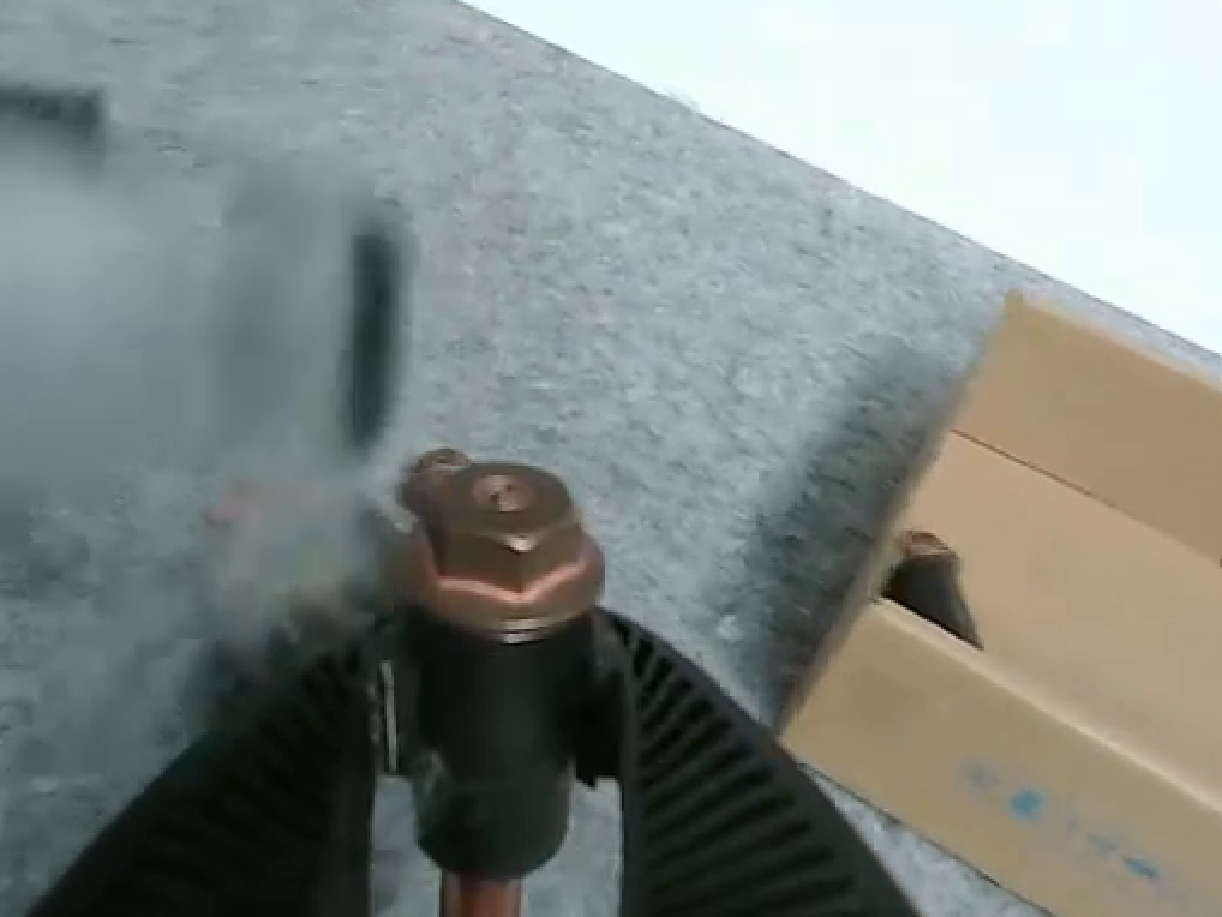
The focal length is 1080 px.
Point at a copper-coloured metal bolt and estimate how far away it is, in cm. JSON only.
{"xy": [498, 560], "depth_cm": 9.7}
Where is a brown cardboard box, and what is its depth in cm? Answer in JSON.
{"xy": [1100, 757], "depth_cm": 19.6}
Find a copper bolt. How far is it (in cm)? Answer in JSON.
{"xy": [476, 908], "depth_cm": 12.3}
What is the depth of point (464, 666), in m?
0.10
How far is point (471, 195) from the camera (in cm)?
37.7
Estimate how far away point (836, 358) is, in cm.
35.6
